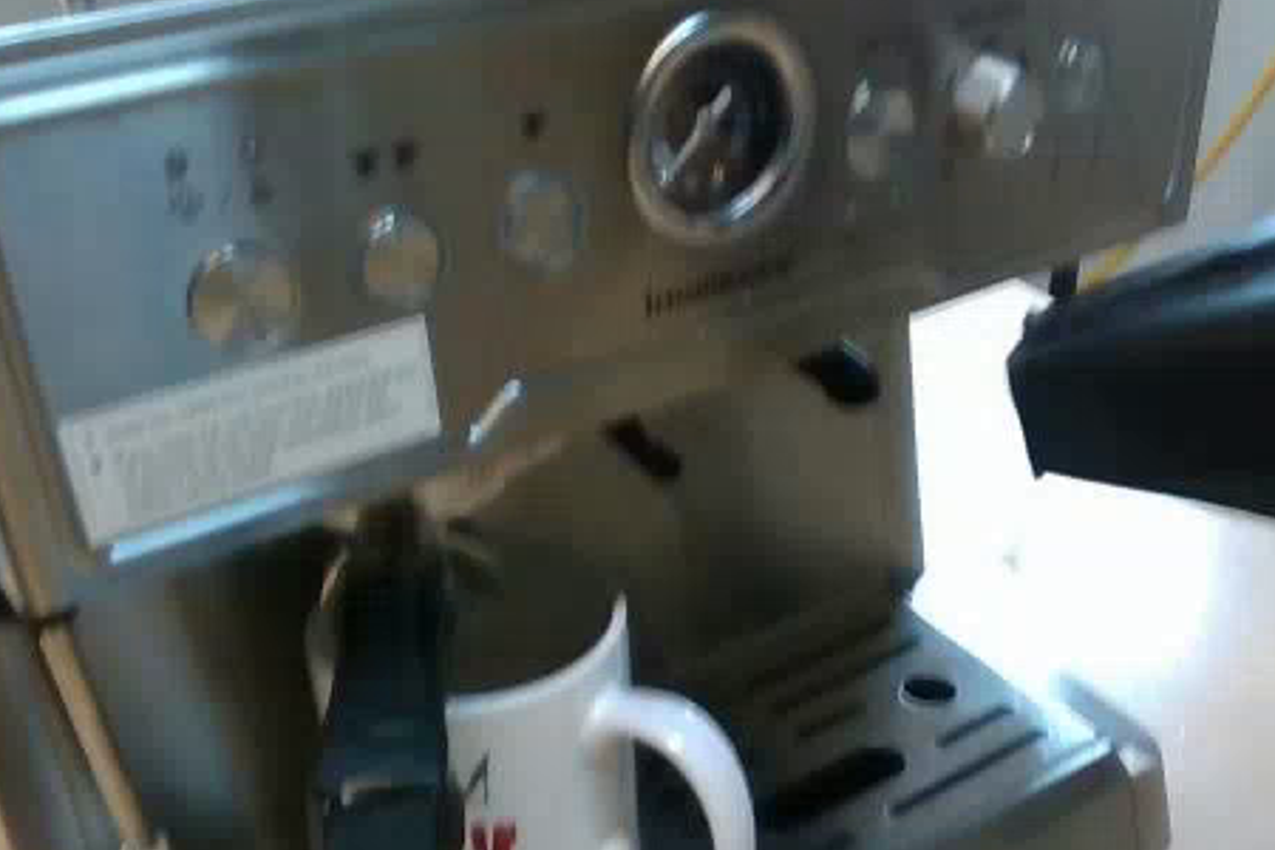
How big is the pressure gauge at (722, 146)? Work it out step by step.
True size: about 4.6 cm
Opposite edges: (722, 15), (722, 242)
Size in pixels = 242 - 15 = 227 px
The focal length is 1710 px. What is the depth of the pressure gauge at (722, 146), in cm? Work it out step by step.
Distance from the camera = focal length * true size / size in pixels = 1710 * 4.6 / 227 = 34.7 cm
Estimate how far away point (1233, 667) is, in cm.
68.2
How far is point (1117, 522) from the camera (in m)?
0.766
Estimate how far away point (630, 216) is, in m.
0.347
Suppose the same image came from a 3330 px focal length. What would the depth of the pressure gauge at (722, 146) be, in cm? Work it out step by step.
Distance from the camera = focal length * true size / size in pixels = 3330 * 4.6 / 227 = 67.5 cm
